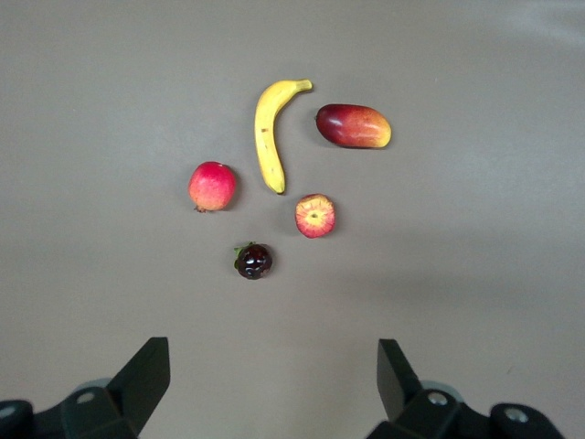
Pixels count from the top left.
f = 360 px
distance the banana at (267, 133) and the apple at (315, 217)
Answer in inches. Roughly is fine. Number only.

6

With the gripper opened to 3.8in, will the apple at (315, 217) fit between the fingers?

Yes

